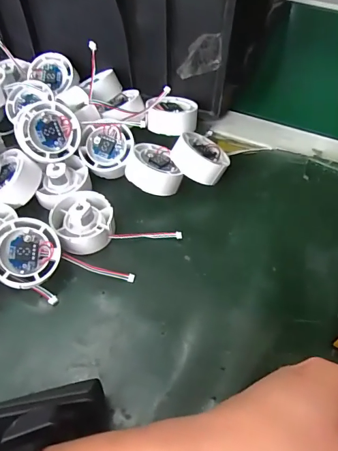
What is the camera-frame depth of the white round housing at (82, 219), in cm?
35.2
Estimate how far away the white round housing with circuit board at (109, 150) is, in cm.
38.5
